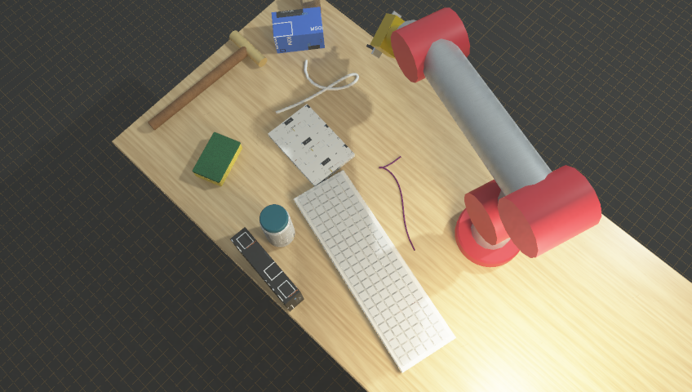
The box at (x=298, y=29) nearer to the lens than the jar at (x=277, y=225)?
No.

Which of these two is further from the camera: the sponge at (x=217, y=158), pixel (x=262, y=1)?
Pixel (x=262, y=1) is further away.

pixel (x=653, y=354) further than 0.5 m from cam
Yes.

